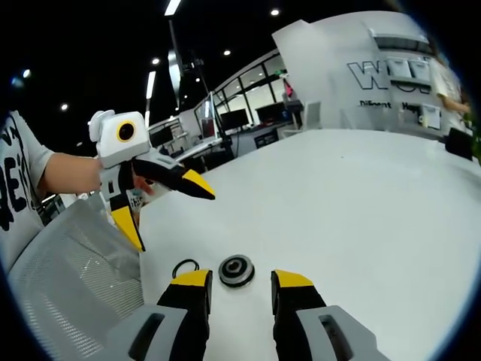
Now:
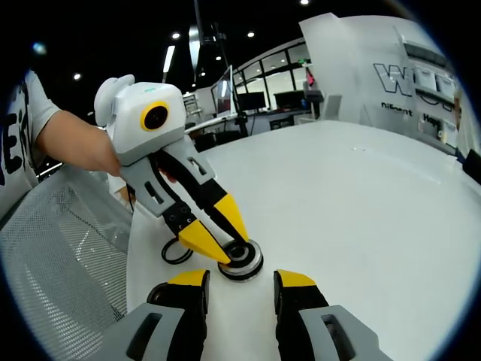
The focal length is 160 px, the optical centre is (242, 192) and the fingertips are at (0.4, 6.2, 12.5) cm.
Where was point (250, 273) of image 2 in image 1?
[245, 280]
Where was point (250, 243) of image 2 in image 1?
[242, 258]
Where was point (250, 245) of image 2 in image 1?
[242, 259]
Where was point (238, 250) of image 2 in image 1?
[233, 264]
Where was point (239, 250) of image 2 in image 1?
[234, 265]
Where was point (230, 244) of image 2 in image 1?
[226, 260]
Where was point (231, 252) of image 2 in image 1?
[227, 266]
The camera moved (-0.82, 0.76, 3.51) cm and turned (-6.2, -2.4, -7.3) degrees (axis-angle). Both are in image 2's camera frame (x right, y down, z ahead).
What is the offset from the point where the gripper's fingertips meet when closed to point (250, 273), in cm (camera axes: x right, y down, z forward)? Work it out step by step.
Same point in image 1: (245, 280)
Lens distortion: too large to triangulate
Estimated depth ≈ 12.4 cm
Right of the camera ≈ 0.7 cm
Down from the camera ≈ 6.9 cm
Offset = (right, down, depth) - fingertips = (0.7, 6.9, 12.4) - (0.4, 6.2, 12.5) = (0.3, 0.7, -0.1) cm
Between the fingers? yes
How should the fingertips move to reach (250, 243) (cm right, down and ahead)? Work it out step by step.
Same point in image 1: (242, 258)
Lens distortion: small
With the camera's turn undone = (242, 258) rotated by (6.2, 2.4, 7.3) degrees = (242, 238)
Parallax in x = 242 - 250 = -8 px, too small to triangulate
Estimated depth ≈ 14.3 cm
Right of the camera ≈ 0.8 cm
Down from the camera ≈ 4.7 cm
Offset = (right, down, depth) - fingertips = (0.8, 4.7, 14.3) - (0.4, 6.2, 12.5) = (0.4, -1.5, 1.8) cm
Between the fingers? no
